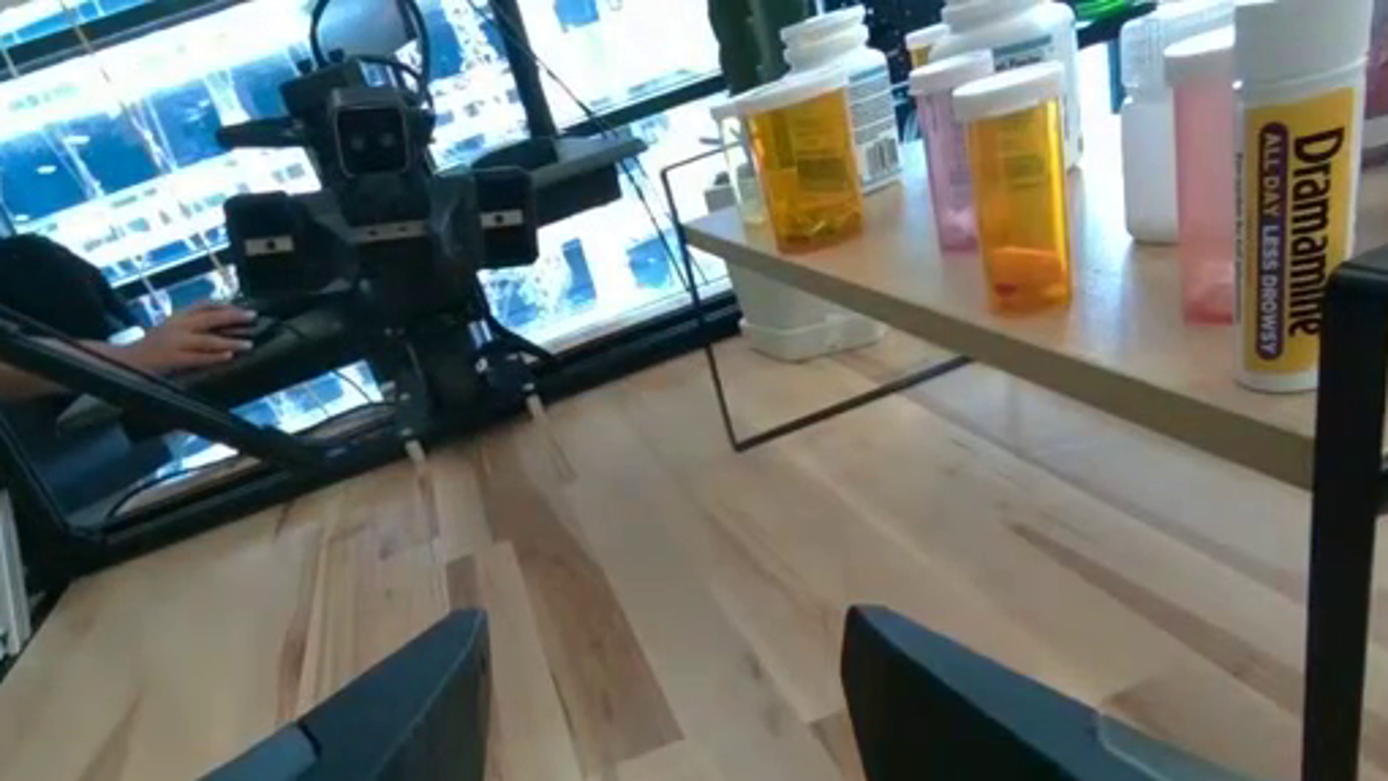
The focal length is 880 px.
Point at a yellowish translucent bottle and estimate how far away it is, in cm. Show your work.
Position in the image: (801, 121)
Edges: (789, 80), (832, 244)
Size in the image = sqrt((832 - 789)**2 + (244 - 80)**2) = 170 px
Physical size ~ 6.6 cm
Distance from the camera = focal length * physical size / size in the image = 880 * 6.6 / 170 = 34.2 cm
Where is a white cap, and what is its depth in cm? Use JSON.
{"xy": [1005, 93], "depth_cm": 22.5}
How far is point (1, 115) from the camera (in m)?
3.17
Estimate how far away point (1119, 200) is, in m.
0.31
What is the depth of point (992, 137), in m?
0.23
